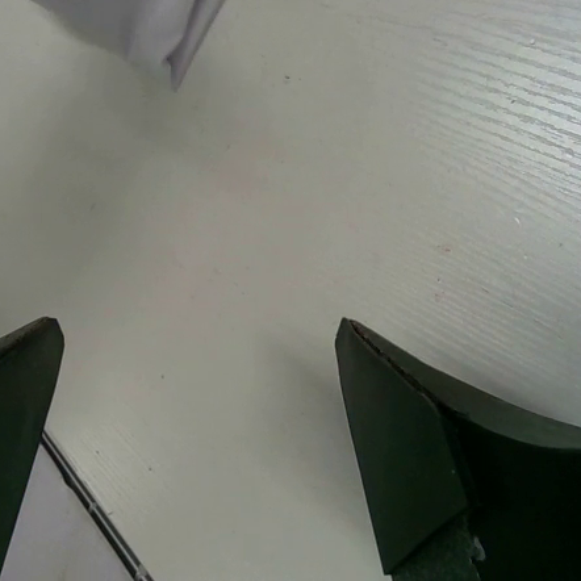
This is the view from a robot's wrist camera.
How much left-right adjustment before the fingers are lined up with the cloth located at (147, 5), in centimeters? 4.6 centimeters left
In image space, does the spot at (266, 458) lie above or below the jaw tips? below
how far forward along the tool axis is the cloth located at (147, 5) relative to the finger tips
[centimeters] 28.7 centimeters
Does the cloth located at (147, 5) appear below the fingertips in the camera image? no
